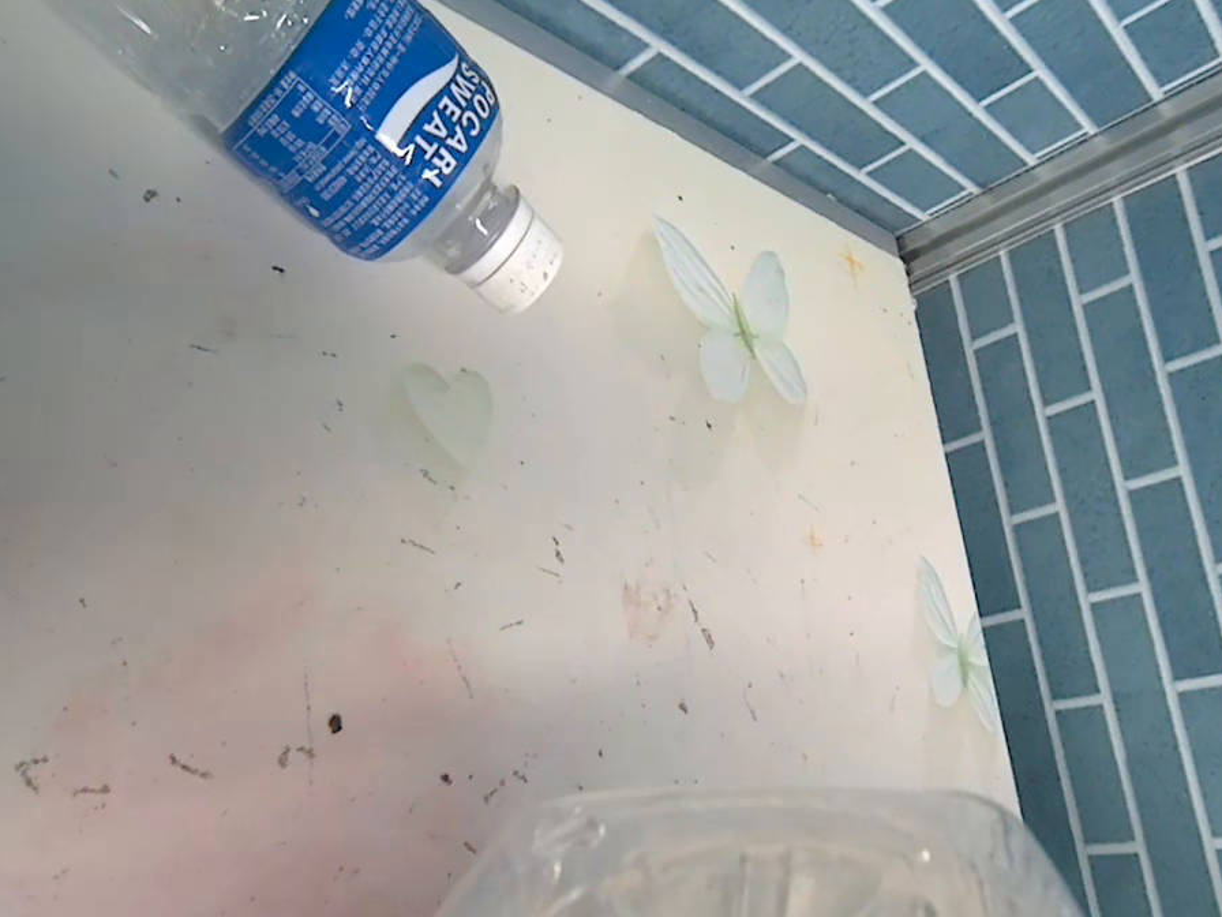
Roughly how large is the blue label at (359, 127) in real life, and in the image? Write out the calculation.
Real size ≈ 6.0 cm
Endpoints: (295, 207), (442, 26)
Apparent size = √((442 - 295)² + (207 - 26)²) = 233 px
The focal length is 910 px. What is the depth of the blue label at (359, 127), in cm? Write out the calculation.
Depth = focal length × real size / apparent size = 910 × 6.0 / 233 = 23.4 cm
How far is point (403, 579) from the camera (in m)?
0.275
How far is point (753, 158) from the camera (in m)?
0.522
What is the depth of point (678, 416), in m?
0.396
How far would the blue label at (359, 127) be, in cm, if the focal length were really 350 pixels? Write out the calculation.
Depth = focal length × real size / apparent size = 350 × 6.0 / 233 = 9.0 cm
